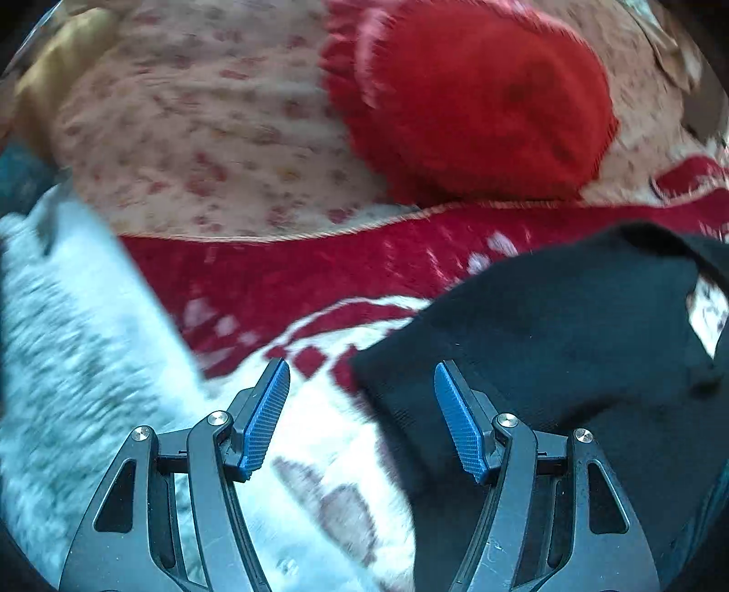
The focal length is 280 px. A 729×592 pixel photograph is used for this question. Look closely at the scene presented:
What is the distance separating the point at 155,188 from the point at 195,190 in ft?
0.207

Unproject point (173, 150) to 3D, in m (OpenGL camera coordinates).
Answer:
(-0.262, 0.204, -0.286)

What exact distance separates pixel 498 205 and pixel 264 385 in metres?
0.276

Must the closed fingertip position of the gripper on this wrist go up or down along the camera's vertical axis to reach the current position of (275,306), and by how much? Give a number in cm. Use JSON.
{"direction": "up", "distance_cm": 2.8}

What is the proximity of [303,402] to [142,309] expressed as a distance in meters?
0.138

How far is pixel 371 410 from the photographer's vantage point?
156 millimetres

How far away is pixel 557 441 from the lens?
0.062m

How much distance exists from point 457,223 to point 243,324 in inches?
8.00

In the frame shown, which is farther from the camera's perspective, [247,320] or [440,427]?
[247,320]

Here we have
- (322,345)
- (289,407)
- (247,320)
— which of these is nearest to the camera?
(289,407)

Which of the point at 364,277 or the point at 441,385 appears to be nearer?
the point at 441,385

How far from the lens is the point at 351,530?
11.0 centimetres

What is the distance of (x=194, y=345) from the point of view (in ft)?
0.647

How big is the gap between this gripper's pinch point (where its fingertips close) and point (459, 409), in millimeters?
57

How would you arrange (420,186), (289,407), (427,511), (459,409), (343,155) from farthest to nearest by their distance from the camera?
(343,155) > (420,186) > (289,407) > (427,511) > (459,409)

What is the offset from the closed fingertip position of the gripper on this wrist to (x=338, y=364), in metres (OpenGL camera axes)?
(-0.015, -0.009, -0.049)

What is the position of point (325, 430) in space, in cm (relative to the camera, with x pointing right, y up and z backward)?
(-2.2, -7.9, -15.2)

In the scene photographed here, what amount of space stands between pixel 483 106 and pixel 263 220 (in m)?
0.286

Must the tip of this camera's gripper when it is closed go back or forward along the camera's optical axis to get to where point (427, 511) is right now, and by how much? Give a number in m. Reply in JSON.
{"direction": "back", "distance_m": 0.020}

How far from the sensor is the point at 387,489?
0.124 metres

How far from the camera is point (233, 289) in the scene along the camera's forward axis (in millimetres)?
231

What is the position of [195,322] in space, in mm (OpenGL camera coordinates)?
(-140, -21, -206)

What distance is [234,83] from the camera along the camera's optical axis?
0.268 meters

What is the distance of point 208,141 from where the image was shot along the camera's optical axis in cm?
28.8

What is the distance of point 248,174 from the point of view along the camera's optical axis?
1.027ft

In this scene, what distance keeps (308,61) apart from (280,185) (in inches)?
7.38
